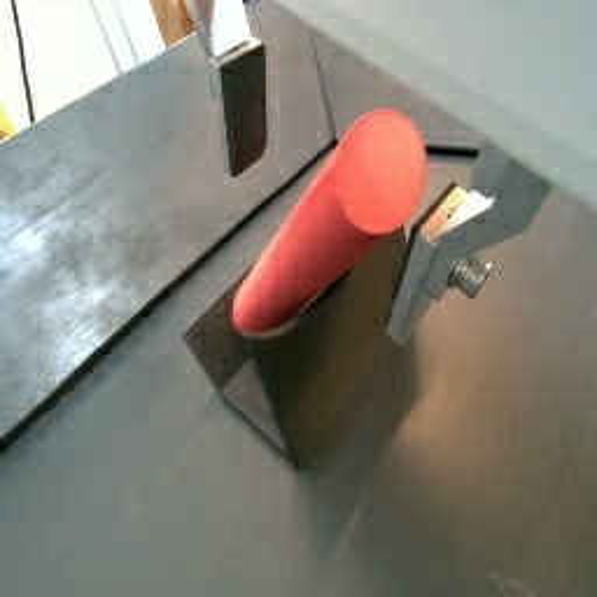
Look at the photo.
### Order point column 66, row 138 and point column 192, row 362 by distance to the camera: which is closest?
Point column 192, row 362.

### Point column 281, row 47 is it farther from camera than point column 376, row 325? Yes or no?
Yes.

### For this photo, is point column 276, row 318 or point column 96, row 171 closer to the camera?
Point column 276, row 318.

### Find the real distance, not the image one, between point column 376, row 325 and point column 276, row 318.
6.4 cm.

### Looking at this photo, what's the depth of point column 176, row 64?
45.7 cm.

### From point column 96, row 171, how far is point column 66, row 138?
4.3 cm.

